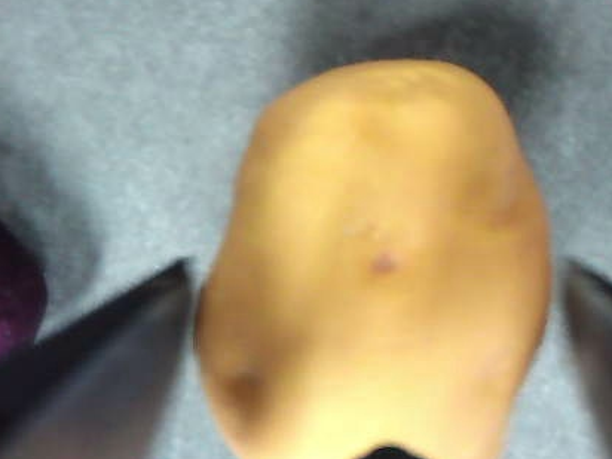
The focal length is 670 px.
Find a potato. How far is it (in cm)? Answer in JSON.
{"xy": [372, 314], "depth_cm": 10.7}
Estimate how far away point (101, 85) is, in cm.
16.5
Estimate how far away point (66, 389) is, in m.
0.084
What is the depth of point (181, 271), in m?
0.121
